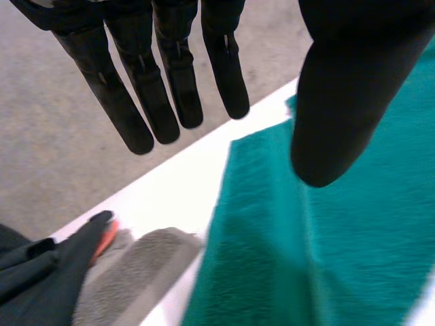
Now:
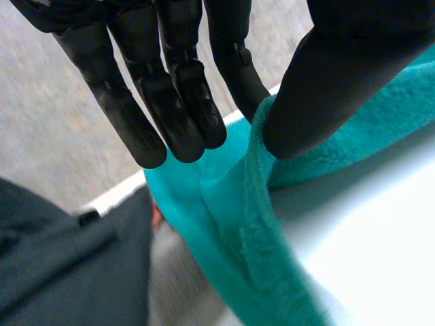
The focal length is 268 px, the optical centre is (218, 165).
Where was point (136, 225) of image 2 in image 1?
[77, 256]
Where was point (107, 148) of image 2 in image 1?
[75, 177]
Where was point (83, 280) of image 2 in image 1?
[15, 312]
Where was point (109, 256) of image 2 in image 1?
[45, 287]
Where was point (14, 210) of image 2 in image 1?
out of view
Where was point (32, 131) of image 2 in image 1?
[0, 164]
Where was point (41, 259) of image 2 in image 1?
out of view
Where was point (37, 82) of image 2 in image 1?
[5, 118]
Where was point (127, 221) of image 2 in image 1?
[69, 253]
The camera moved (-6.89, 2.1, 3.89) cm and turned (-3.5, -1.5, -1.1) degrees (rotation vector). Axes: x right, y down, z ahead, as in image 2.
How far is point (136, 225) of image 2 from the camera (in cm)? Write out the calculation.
Same point in image 1: (77, 256)
Lens distortion: small
Without the rotation = (77, 256) rotated by (3.5, 1.5, 1.1) degrees = (87, 234)
Parallax in x = 87 - 136 = -49 px
Pixels from centre = 87 - 218 = -131 px
Depth = (focal length * move right - pixels from centre * move ahead) / parallax = (268 * (-6.89) - (-131) * 3.89) / (-49) = (-1846.52 - (-509.59)) / (-49) = -1336.93 / (-49) = 27.3 cm
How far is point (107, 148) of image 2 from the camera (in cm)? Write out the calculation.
Same point in image 1: (75, 177)
Lens distortion: small
Without the rotation = (75, 177) rotated by (3.5, 1.5, 1.1) degrees = (84, 158)
Parallax in x = 84 - 107 = -23 px
Pixels from centre = 84 - 218 = -134 px
Depth = (focal length * move right - pixels from centre * move ahead) / parallax = (268 * (-6.89) - (-134) * 3.89) / (-23) = (-1846.52 - (-521.26)) / (-23) = -1325.26 / (-23) = 57.6 cm
